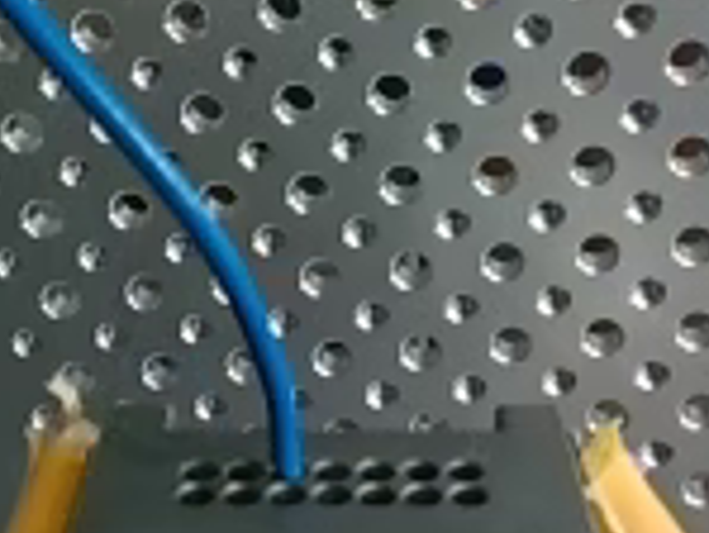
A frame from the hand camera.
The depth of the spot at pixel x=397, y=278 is 31.6 cm.
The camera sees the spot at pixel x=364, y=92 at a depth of 29.8 cm.
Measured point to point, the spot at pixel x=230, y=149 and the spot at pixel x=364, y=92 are 3.1 cm apart.
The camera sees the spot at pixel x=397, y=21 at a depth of 29.2 cm.
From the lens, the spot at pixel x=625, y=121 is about 29.9 cm away.
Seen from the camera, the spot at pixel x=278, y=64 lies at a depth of 29.7 cm.
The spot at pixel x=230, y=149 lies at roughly 30.5 cm from the camera.
